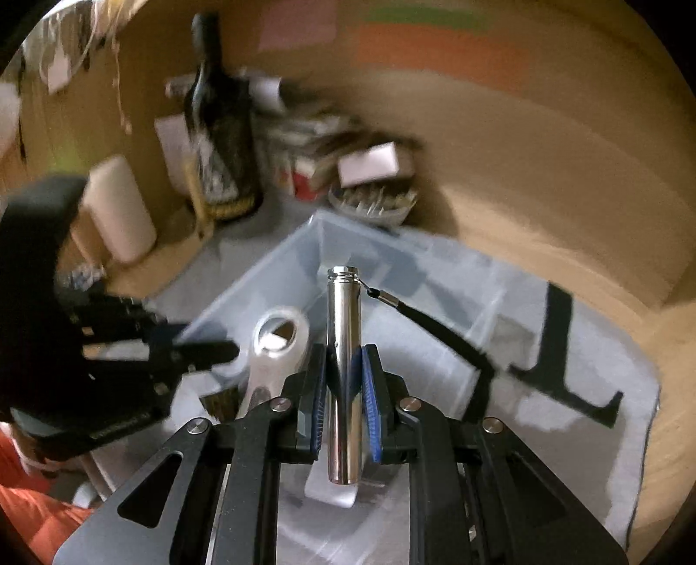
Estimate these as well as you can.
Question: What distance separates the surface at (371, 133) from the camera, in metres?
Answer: It's roughly 0.269m from the lens.

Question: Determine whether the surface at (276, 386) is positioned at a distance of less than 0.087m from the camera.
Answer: No

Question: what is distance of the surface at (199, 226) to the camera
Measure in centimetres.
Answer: Looks like 36.0cm.

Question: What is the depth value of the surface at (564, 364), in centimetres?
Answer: 19.4cm, roughly.

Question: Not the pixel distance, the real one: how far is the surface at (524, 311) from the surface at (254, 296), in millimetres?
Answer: Roughly 263mm in a straight line.

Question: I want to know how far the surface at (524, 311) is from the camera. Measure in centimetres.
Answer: Depth: 23.7cm.

